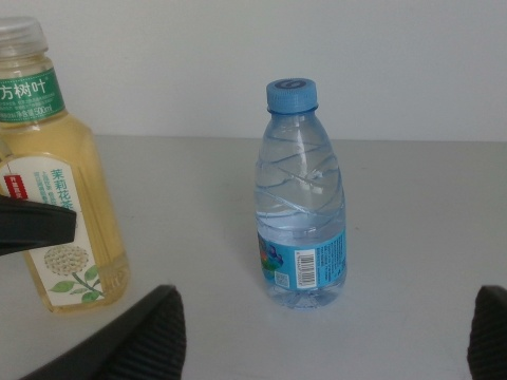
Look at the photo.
lateral move to align with the bottle at x=42, y=158 - 16.6 cm left
the bottle at x=42, y=158 forward offset from the fingertips along the gripper's pointing direction - 17.9 cm
